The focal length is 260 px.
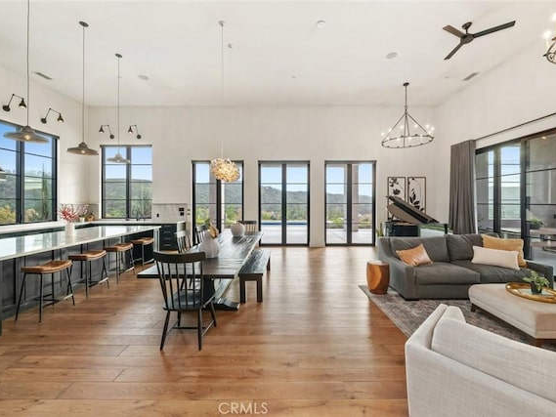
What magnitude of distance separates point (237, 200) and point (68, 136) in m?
4.83

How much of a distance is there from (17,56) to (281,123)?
233 inches

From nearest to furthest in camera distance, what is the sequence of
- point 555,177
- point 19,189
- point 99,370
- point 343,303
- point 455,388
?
point 455,388 < point 99,370 < point 343,303 < point 555,177 < point 19,189

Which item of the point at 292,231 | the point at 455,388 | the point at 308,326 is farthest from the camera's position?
the point at 292,231

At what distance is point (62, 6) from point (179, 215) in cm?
507

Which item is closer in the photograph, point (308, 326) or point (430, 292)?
point (308, 326)

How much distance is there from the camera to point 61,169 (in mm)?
6575

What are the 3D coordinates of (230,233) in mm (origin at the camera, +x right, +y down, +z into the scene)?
(-979, 513, 5208)

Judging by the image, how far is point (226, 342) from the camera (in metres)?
2.53

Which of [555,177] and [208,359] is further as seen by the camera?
[555,177]

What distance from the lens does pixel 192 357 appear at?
2.28 metres

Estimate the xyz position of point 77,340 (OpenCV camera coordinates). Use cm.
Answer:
(-203, 133, 255)

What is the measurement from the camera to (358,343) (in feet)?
8.37

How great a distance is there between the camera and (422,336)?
130cm

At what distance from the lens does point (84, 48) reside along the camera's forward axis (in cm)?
463

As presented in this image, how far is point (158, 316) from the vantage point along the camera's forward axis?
310 centimetres

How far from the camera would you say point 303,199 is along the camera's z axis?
314 inches

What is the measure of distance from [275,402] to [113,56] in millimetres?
6185

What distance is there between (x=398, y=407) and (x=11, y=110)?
796 centimetres

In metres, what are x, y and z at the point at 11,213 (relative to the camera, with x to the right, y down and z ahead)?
(-5.66, 0.10, 5.31)

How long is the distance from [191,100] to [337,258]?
582 cm

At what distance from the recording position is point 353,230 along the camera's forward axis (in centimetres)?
806

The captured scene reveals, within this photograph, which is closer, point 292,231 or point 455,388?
point 455,388
